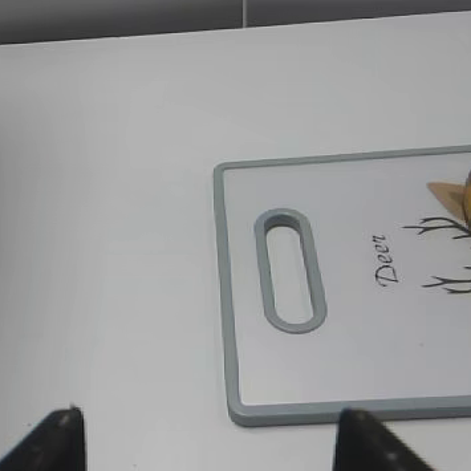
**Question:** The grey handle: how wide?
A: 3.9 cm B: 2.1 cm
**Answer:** A: 3.9 cm

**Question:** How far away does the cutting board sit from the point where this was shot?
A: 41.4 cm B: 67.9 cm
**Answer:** A: 41.4 cm

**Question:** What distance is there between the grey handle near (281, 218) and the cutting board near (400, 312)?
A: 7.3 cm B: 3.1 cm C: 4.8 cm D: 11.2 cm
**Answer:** D: 11.2 cm

